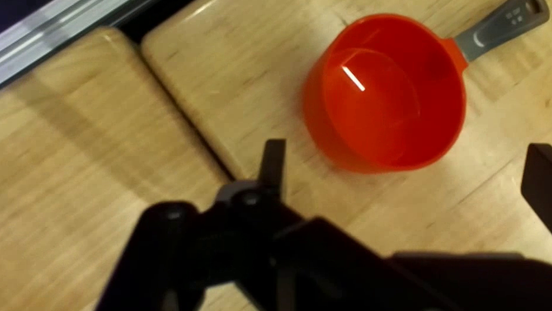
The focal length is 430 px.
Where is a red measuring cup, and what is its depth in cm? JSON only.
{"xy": [383, 106], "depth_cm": 20.3}
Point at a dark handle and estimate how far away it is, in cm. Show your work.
Position in the image: (519, 15)
Opposite edges: (494, 10), (511, 39)
Size in pixels = √((511 - 494)² + (39 - 10)²) = 34 px
Actual size ≈ 1.5 cm
Distance = focal length · actual size / size in pixels = 430 · 1.5 / 34 = 19.0 cm
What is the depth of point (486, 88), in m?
0.210
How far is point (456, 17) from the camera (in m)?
0.212
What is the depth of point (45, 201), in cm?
18.4
